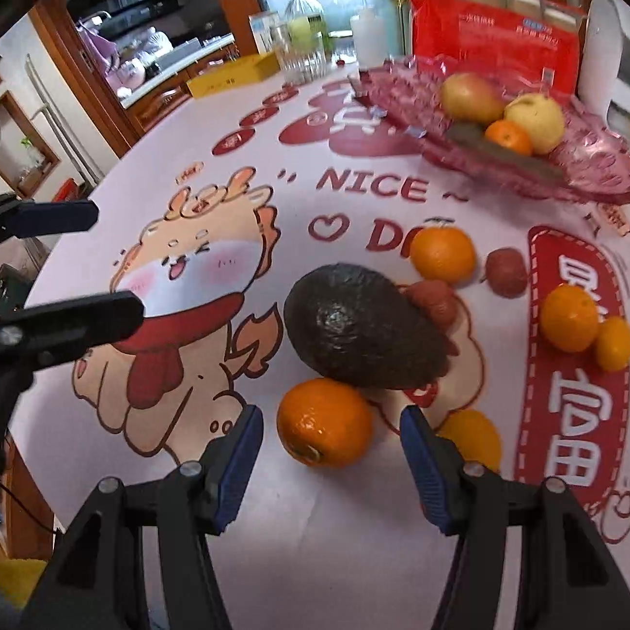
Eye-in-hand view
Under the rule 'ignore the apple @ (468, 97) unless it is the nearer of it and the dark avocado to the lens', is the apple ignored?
yes
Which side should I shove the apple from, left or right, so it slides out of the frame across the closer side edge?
left
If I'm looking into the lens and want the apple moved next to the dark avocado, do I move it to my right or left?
right
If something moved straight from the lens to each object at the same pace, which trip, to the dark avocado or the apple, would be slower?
the apple
